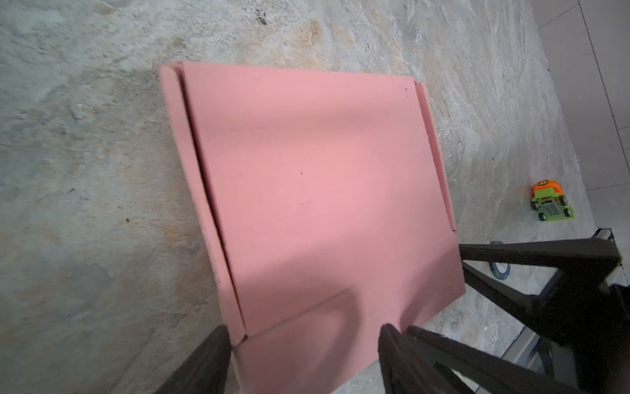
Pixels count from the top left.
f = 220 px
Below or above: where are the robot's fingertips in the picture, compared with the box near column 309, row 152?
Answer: below
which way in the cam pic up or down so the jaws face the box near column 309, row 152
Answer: up
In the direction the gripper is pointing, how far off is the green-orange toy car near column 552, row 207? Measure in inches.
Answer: 8.1
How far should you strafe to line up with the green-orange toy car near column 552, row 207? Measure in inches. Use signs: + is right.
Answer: 13.5
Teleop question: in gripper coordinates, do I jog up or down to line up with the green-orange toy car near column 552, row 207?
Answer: down
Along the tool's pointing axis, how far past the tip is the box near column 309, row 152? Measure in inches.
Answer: 1.8
